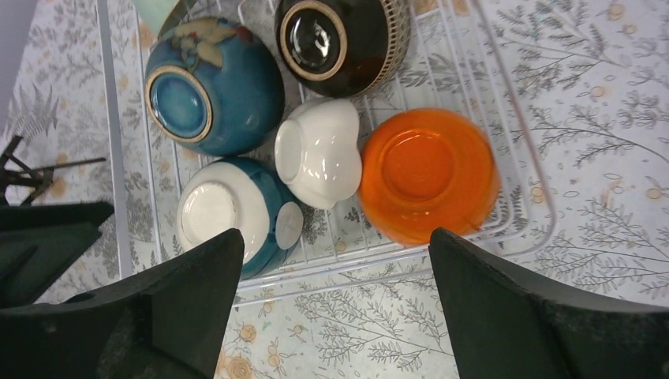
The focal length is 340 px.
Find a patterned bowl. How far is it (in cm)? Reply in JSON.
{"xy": [214, 84], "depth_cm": 25.4}
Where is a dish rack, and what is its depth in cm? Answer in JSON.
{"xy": [451, 76], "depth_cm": 31.4}
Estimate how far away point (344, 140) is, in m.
0.256
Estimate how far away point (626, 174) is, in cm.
26.3
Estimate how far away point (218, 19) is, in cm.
27.3
